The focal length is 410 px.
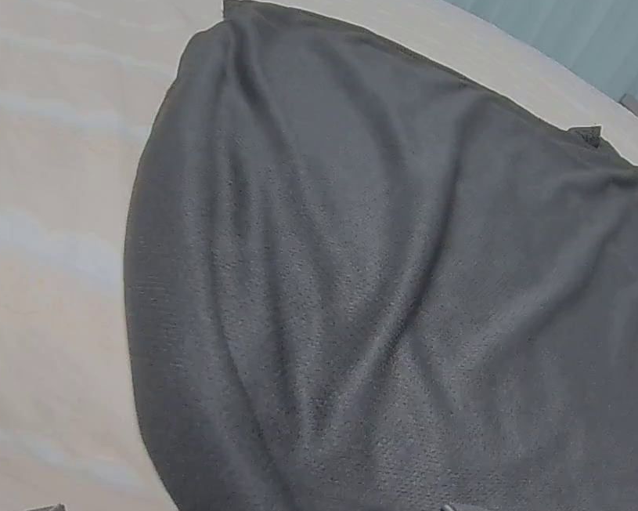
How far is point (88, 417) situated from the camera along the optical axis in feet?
0.334

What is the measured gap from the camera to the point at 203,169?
16.0 cm

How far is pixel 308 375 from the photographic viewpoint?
12.3cm

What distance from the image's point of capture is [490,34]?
37.55 inches

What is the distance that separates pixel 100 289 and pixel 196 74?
152 mm

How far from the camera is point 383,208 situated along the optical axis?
0.191 m

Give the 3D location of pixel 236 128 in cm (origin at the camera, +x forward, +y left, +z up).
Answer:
(19.4, 3.9, 6.3)

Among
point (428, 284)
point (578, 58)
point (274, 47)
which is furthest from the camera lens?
point (578, 58)

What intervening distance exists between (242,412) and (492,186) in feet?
0.716

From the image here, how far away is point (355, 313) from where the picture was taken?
141mm

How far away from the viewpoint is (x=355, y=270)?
0.155 metres

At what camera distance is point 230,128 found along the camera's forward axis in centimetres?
19.1

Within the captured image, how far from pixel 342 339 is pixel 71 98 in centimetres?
17.3

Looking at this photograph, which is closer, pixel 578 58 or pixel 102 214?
pixel 102 214

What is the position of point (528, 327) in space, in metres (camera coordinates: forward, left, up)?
(0.175, -0.095, -0.030)

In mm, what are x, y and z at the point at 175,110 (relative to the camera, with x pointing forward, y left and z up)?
(185, 67, 72)

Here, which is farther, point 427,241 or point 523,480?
point 427,241

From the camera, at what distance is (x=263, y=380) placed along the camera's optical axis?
0.118 m

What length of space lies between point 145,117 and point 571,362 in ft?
0.756

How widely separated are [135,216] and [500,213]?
0.659 ft

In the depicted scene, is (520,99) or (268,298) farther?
(520,99)

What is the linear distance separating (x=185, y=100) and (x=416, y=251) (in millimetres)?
133

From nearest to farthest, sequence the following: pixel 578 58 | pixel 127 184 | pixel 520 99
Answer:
pixel 127 184
pixel 520 99
pixel 578 58
